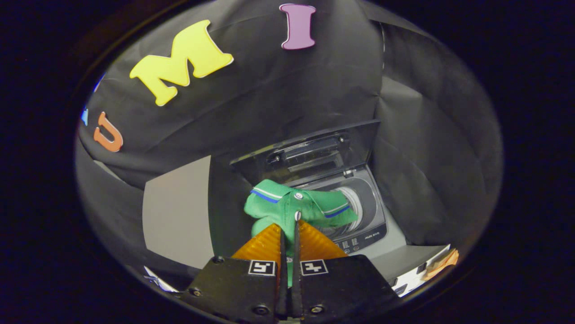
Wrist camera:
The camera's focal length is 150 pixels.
line length the washing machine at pixel (359, 224) to the pale grey panel at pixel (177, 211): 521mm
line length pixel (201, 191) to pixel (333, 176): 380mm
line length pixel (194, 190) to pixel (382, 222): 522mm
line length pixel (268, 158) to pixel (211, 198): 161mm
nearer of the washing machine at pixel (359, 224) and the pale grey panel at pixel (177, 211): the pale grey panel
pixel (194, 190) camera distance: 262mm
camera range gap pixel (336, 162) over pixel (211, 198): 125mm
